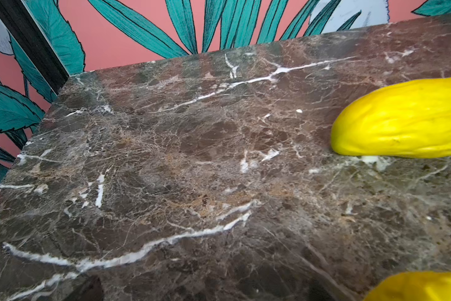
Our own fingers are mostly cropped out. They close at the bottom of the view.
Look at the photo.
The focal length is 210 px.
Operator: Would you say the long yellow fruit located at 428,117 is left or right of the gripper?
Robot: right
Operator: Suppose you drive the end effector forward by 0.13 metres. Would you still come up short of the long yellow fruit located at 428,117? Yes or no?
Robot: No
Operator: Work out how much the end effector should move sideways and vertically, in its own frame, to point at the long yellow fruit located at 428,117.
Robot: Right: 0.170 metres, up: 0.048 metres
